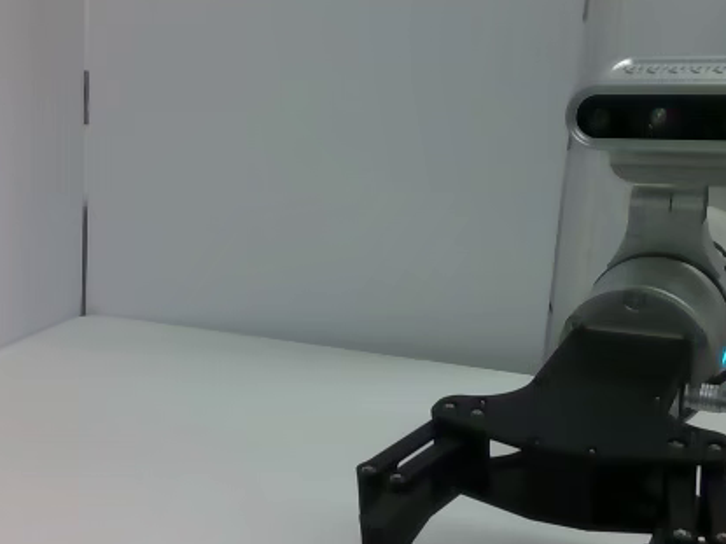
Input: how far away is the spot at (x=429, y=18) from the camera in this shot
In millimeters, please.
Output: 844 millimeters.
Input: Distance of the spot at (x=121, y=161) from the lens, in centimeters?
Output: 90.3 centimeters.
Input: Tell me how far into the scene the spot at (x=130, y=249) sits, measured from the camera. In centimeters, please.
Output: 91.6 centimeters.
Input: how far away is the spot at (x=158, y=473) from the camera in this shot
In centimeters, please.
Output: 59.9 centimeters.
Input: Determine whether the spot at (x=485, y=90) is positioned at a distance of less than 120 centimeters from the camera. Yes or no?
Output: Yes.
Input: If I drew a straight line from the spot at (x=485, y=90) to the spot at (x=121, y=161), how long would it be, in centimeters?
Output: 31.1 centimeters.
